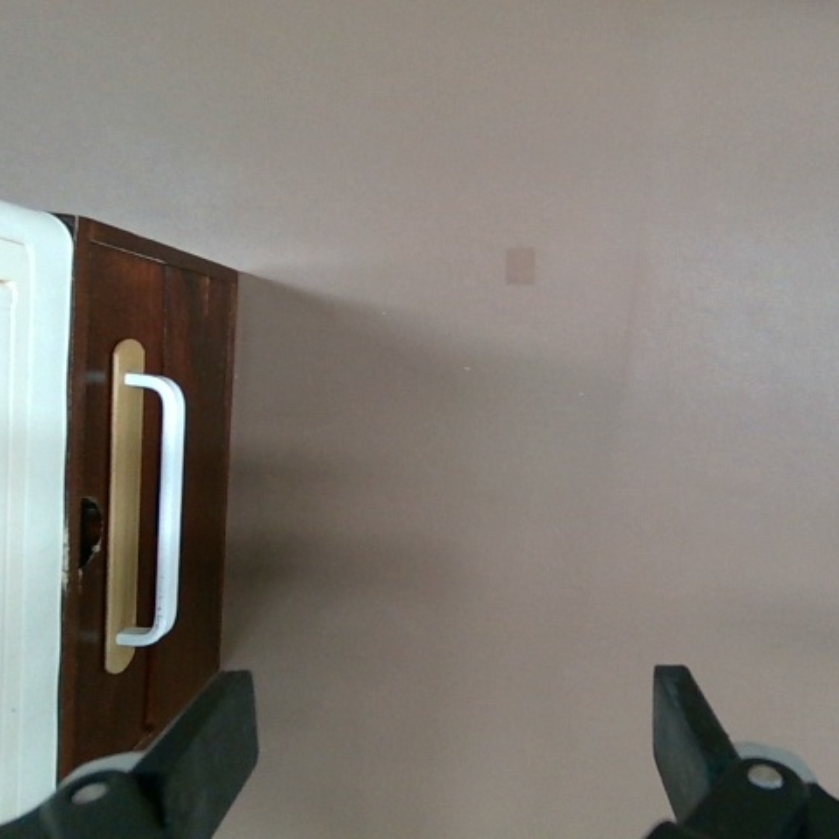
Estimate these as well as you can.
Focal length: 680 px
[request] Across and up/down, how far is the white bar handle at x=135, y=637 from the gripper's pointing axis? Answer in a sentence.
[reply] To center the white bar handle at x=135, y=637 on the tool axis, the gripper moves 21.4 centimetres left and 11.9 centimetres down.
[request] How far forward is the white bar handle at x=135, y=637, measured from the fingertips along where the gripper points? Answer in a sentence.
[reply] Measured along the approach axis, the fingertips are short of the white bar handle at x=135, y=637 by 24.3 centimetres.
